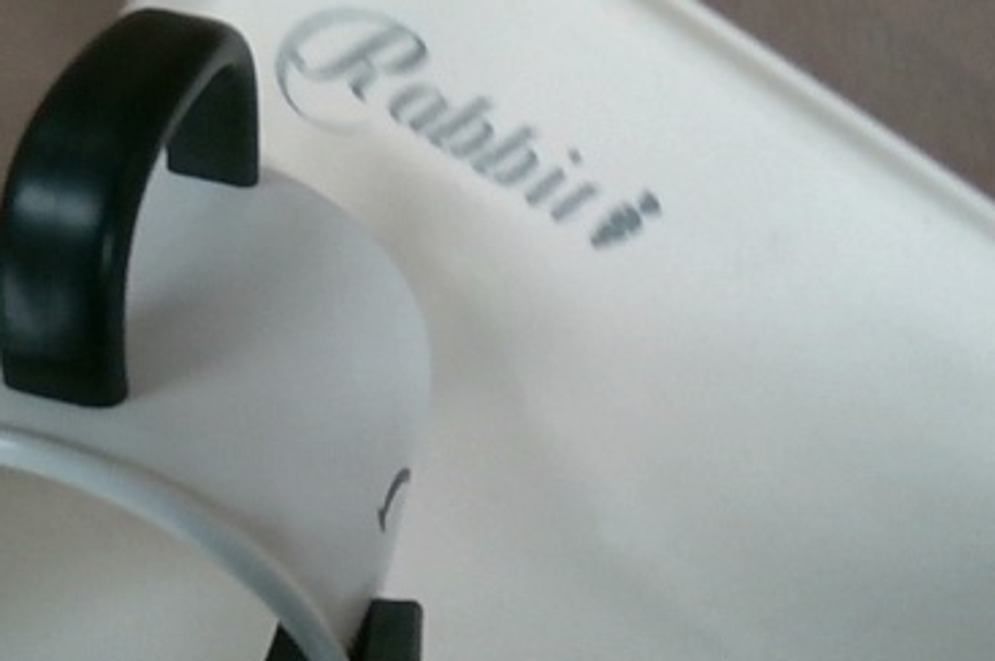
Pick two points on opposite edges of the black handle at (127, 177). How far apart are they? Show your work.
Physical size: about 5.3 cm
Endpoints: (2, 383), (221, 24)
Apparent size = sqrt((221 - 2)^2 + (383 - 24)^2) = 421 px
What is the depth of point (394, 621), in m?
0.153
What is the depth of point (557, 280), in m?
0.230
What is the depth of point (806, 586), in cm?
24.8
